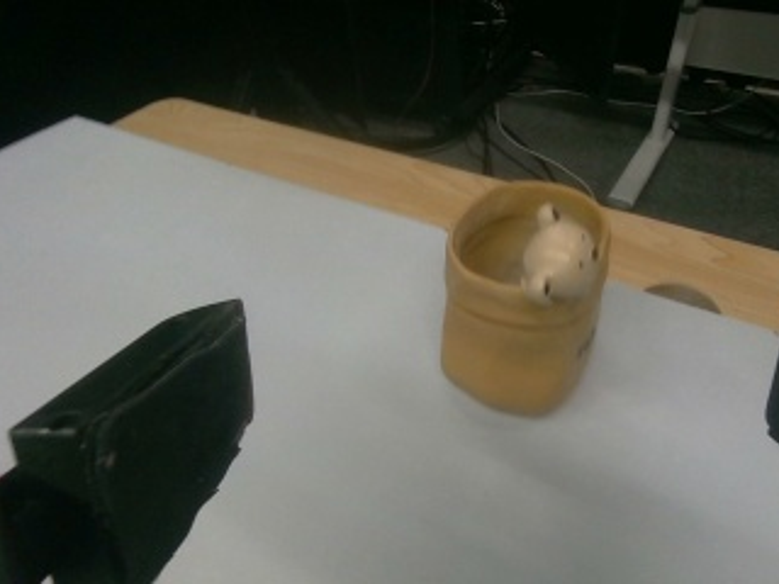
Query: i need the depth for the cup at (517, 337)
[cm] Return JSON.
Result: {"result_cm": 21.4}
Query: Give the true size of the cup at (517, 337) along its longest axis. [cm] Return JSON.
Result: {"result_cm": 10.7}
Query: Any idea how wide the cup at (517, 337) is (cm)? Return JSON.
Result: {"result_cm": 6.3}
